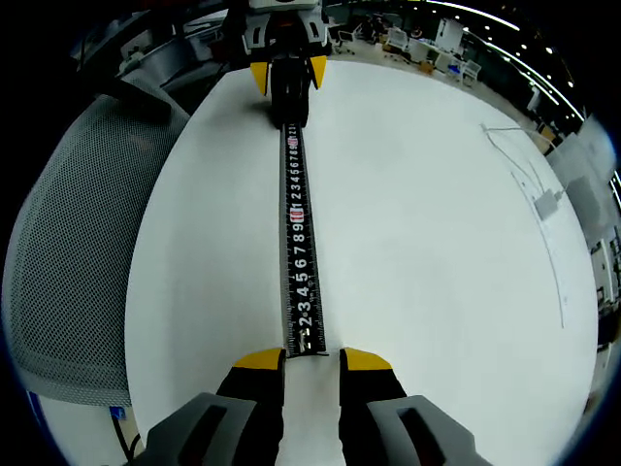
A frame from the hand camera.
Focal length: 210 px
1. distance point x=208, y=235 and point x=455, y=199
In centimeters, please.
25.0
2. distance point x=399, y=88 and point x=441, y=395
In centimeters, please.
45.6
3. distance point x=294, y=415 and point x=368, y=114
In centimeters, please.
33.8
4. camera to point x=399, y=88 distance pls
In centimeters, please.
27.8
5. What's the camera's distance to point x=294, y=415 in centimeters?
11.0
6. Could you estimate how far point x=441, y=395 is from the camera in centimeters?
10.9
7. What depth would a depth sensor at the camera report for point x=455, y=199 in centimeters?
18.0
